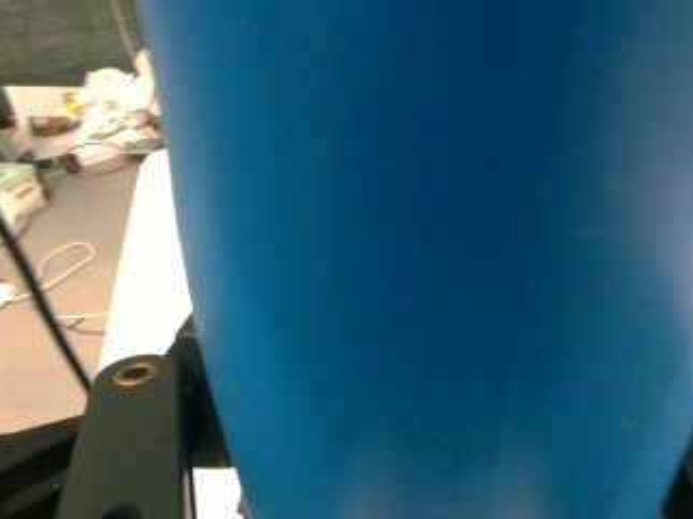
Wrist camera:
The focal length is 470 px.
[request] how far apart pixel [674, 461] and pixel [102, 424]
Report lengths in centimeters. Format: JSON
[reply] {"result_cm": 7.9}
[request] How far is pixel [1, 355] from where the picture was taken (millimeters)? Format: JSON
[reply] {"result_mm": 1390}
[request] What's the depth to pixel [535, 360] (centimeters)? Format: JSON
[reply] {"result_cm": 4.6}
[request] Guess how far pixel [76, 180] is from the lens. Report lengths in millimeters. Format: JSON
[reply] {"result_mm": 2567}
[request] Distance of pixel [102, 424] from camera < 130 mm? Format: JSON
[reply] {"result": true}
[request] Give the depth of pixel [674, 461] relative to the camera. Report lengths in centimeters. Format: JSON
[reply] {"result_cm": 6.2}
